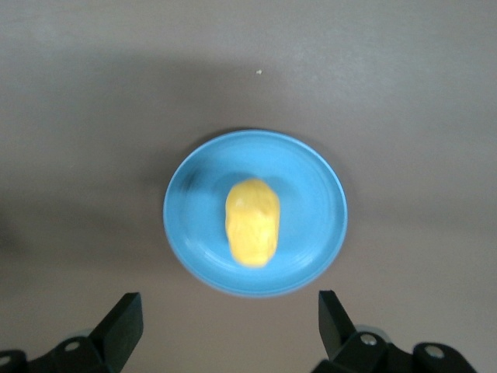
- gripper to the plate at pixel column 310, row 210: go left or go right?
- right
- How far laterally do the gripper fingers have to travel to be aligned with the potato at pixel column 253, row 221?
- 15 mm to the right
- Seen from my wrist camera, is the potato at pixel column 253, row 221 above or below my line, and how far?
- 13 mm up
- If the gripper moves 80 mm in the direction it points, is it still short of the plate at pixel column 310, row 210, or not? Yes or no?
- yes
